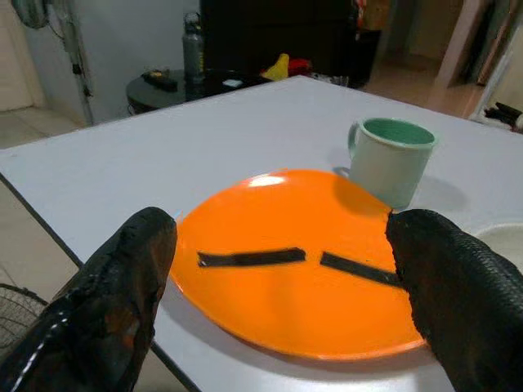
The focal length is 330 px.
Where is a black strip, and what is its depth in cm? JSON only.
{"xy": [291, 255], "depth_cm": 29.3}
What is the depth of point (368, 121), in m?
0.382
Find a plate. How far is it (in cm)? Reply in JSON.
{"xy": [309, 309], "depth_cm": 24.6}
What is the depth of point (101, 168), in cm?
40.8
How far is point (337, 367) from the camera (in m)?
0.216
